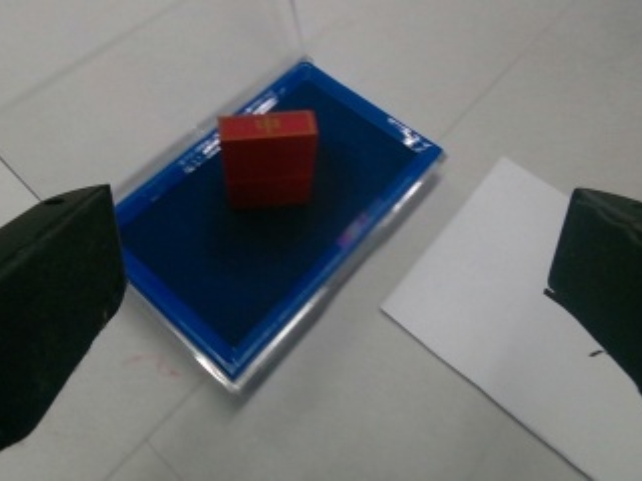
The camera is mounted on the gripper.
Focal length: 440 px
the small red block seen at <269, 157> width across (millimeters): 33
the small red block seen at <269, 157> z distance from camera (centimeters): 15.5
